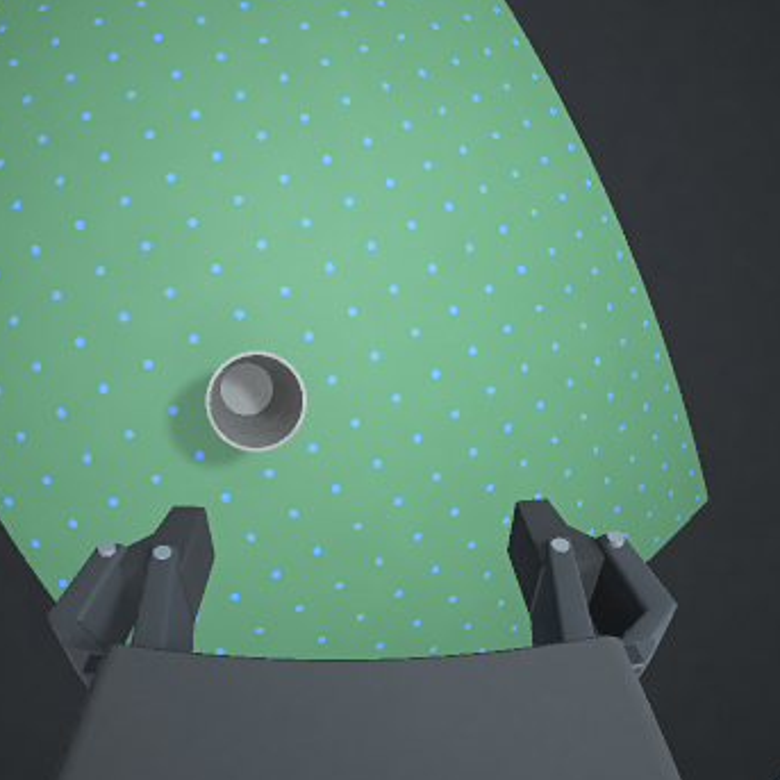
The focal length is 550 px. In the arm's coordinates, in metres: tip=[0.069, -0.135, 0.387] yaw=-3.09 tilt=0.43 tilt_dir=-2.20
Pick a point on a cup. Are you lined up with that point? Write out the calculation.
Cup: pixel (255, 401)
Where the gripper would land: (245, 389)
Offset right in the picture ≈ 0.009 m
Offset up in the picture ≈ -0.012 m
Picture right, in the arm's axes = (cos(yaw), sin(yaw)) = (cos(-3.09), sin(-3.09)) = (-0.999, -0.052)
Picture up, in the arm's axes = (-sin(yaw), cos(yaw)) = (0.052, -0.999)
Move = offset right · picture right + offset up · picture up = 0.009 · (-0.999, -0.052) + (-0.012) · (0.052, -0.999) = (-0.010, 0.012) m
New position = tip + move = (0.069, -0.135) + (-0.010, 0.012) = (0.059, -0.123) m
Distance to move = √((-0.010)² + 0.012²) = 0.016 m
Lined up (within 0.02 m)? 0.016 < 0.02, so yes
